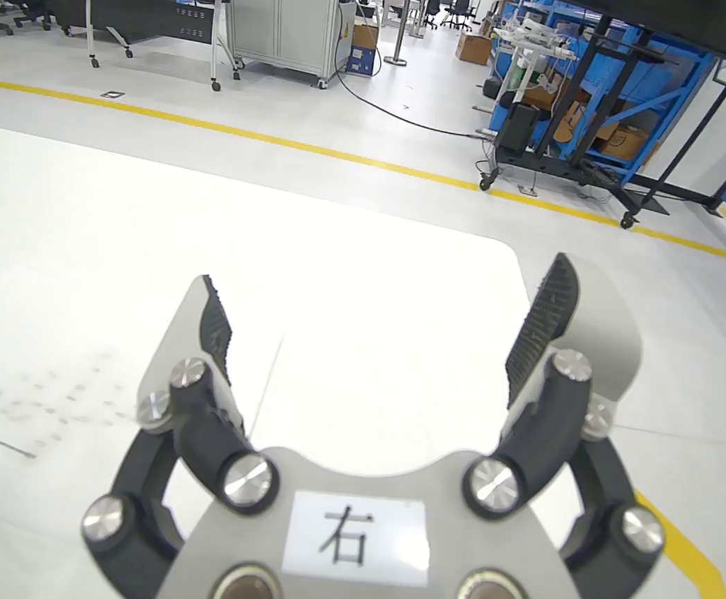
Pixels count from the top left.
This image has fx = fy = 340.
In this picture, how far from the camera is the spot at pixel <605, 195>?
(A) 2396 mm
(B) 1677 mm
A
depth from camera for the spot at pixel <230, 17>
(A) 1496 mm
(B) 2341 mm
B
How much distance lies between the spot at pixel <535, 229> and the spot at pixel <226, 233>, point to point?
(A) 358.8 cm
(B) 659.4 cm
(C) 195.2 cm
C
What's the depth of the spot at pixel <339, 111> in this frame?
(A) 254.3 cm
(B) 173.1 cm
A
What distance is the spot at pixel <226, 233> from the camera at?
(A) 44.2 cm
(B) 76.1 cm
A
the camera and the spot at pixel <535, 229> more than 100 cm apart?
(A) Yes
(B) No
A
